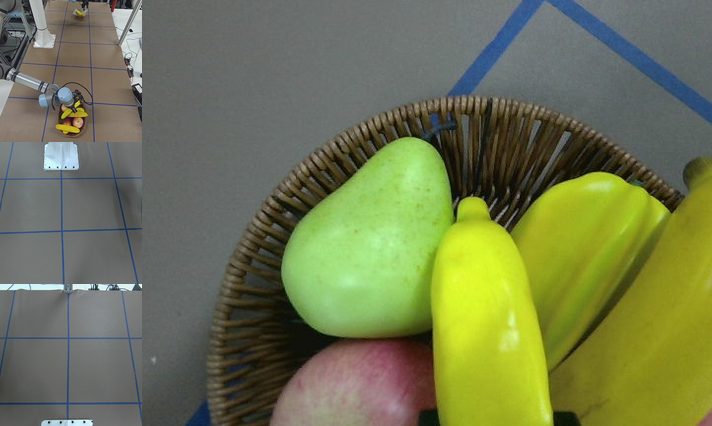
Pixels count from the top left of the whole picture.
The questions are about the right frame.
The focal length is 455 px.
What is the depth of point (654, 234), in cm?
18.2
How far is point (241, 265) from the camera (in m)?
0.202
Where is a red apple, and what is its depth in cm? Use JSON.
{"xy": [359, 387], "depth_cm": 16.4}
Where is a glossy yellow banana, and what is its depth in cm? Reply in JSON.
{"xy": [488, 318], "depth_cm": 14.0}
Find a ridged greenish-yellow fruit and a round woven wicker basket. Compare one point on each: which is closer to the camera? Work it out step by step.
Ridged greenish-yellow fruit: pixel (586, 239), depth ≈ 18.3 cm
Round woven wicker basket: pixel (536, 146), depth ≈ 22.8 cm
Comparison: 18.3 < 22.8
Closer: ridged greenish-yellow fruit
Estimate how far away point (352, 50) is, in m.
0.260
